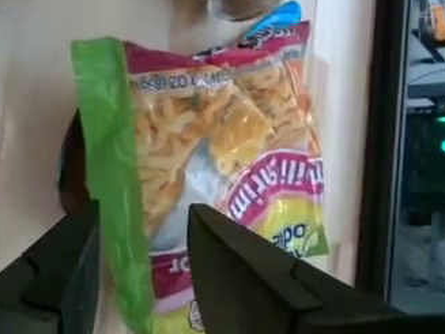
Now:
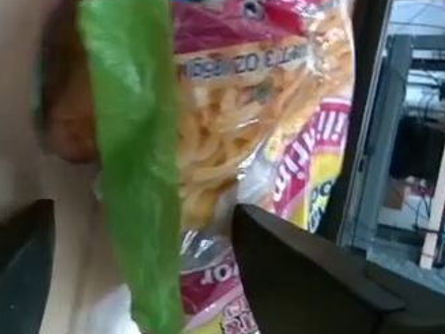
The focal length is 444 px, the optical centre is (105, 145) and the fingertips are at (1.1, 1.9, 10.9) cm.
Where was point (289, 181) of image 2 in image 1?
[249, 205]
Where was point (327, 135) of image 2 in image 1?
[291, 181]
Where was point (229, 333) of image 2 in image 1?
[195, 326]
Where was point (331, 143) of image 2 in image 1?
[296, 188]
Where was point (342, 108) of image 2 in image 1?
[306, 160]
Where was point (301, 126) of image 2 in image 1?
[257, 161]
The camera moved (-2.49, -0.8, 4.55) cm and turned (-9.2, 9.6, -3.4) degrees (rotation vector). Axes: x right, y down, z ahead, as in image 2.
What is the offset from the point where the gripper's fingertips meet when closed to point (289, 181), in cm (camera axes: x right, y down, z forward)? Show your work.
Same point in image 1: (249, 205)
Lens distortion: small
Without the rotation = (249, 205) rotated by (9.2, -9.6, 3.4) degrees = (168, 138)
Disparity in x = 168 − 289 = -121 px
Pixels from centre = 168 − 105 = 63 px
Depth = (focal length × move right − pixels from centre × move ahead) ÷ disparity = (444 × (-2.49) − 63 × 4.55) ÷ (-121) = (-1105.56 − 286.65) ÷ (-121) = -1392.21 ÷ (-121) = 11.5 cm
Right of the camera = (x − centre x) × depth ÷ focal length = (289 − 105) × 11.5 ÷ 444 = 4.8 cm
Down from the camera = (y − centre y) × depth ÷ focal length = (181 − 145) × 11.5 ÷ 444 = 0.9 cm
From the fingertips = (right, down, depth) − fingertips = (4.8, 0.9, 11.5) − (1.1, 1.9, 10.9) = (3.7, -1.0, 0.6) cm
If I closed now, would that point be between the fingertips? maybe
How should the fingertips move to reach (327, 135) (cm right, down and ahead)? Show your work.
Same point in image 1: (291, 181)
Lens distortion: small
Without the rotation = (291, 181) rotated by (9.2, -9.6, 3.4) degrees = (208, 118)
Disparity in x = 208 − 327 = -119 px
Pixels from centre = 208 − 105 = 103 px
Depth = (focal length × move right − pixels from centre × move ahead) ÷ disparity = (444 × (-2.49) − 103 × 4.55) ÷ (-119) = (-1105.56 − 468.65) ÷ (-119) = -1574.21 ÷ (-119) = 13.2 cm
Right of the camera = (x − centre x) × depth ÷ focal length = (327 − 105) × 13.2 ÷ 444 = 6.6 cm
Down from the camera = (y − centre y) × depth ÷ focal length = (135 − 145) × 13.2 ÷ 444 = -0.3 cm
From the fingertips = (right, down, depth) − fingertips = (6.6, -0.3, 13.2) − (1.1, 1.9, 10.9) = (5.5, -2.2, 2.3) cm
If I closed now, would that point be between the fingertips? no
